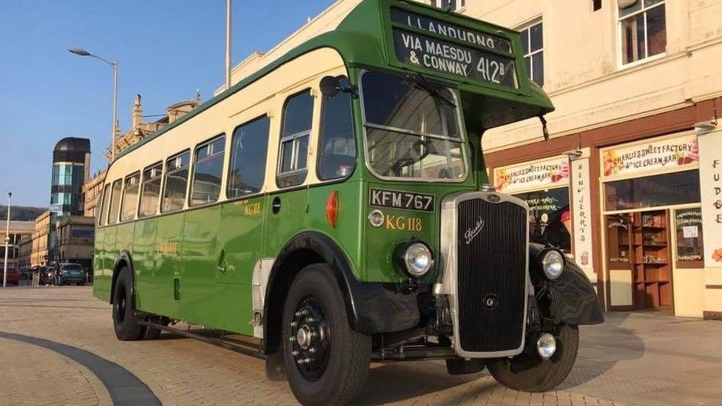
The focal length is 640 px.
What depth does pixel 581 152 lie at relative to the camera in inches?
595

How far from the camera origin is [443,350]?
16.5ft

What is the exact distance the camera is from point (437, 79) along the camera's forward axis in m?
5.54

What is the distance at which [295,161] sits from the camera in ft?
19.5

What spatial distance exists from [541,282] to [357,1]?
1698cm

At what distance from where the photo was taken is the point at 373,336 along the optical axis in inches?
197

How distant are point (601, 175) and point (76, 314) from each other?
1318 centimetres

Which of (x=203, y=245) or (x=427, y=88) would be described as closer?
(x=427, y=88)

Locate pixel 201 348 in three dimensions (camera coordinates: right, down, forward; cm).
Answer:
(-239, 219, 959)

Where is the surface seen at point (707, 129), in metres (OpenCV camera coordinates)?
(6.74, -1.44, 12.42)

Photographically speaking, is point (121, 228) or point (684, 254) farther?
point (684, 254)

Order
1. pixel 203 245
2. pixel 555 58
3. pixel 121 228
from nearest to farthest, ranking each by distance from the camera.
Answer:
1. pixel 203 245
2. pixel 121 228
3. pixel 555 58

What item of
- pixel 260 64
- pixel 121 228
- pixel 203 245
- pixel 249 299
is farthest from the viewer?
pixel 260 64

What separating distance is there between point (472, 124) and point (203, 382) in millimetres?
3938

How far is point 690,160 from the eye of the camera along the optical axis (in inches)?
511

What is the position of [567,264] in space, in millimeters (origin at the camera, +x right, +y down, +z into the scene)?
(1920, 570, 5934)

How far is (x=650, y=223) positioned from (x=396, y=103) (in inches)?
465

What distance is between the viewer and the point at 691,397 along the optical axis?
20.0 feet

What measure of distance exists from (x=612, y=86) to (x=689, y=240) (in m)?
3.84

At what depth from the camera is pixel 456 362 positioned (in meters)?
5.46

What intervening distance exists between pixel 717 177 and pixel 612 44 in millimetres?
4189

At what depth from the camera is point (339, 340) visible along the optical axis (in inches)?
191

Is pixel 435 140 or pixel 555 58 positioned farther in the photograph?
pixel 555 58
